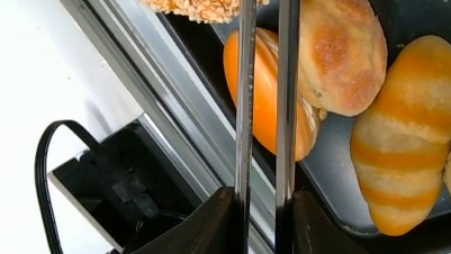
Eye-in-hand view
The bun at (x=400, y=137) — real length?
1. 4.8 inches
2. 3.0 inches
1. 4.8 inches
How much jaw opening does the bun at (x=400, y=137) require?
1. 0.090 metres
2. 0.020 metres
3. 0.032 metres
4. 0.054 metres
4. 0.054 metres
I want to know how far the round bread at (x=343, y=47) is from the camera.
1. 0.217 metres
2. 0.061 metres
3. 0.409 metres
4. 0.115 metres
1. 0.217 metres
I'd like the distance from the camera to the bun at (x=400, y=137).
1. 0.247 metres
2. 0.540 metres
1. 0.247 metres
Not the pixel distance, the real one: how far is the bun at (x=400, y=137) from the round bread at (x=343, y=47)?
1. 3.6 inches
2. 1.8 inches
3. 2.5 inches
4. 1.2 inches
3. 2.5 inches
